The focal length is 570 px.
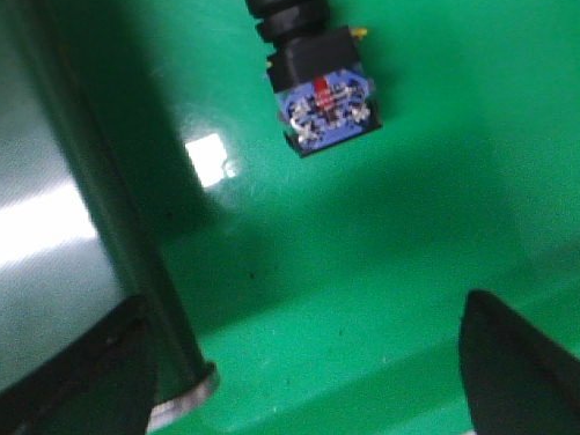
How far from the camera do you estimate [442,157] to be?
23.7cm

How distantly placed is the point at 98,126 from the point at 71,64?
0.021 meters

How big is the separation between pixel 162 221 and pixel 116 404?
5.77 inches

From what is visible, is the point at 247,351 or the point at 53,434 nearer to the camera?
the point at 53,434

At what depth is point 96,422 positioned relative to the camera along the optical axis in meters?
0.088

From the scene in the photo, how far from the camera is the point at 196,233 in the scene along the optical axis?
0.238 metres

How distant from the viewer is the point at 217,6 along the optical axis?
230mm

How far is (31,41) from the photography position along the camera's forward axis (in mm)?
167

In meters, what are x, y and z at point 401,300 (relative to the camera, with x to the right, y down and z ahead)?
(0.047, 0.035, 0.244)

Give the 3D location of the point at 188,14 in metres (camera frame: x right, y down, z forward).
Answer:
(-0.041, -0.082, 0.229)

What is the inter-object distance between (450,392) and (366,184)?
0.087 meters

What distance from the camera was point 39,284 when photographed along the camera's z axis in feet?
0.570

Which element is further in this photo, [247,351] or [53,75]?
[247,351]

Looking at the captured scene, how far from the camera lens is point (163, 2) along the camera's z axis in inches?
8.94

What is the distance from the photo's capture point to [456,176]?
0.780 ft

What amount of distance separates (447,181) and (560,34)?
0.252ft

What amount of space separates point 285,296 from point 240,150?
0.064 metres

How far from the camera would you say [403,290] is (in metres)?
0.244

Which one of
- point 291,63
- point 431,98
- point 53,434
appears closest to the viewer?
point 53,434

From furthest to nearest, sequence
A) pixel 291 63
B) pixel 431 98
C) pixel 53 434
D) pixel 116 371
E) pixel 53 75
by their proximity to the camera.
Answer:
pixel 431 98 > pixel 291 63 > pixel 53 75 > pixel 116 371 > pixel 53 434

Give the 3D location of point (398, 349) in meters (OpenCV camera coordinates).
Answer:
(0.046, 0.056, 0.245)

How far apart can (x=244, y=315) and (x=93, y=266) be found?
85 mm
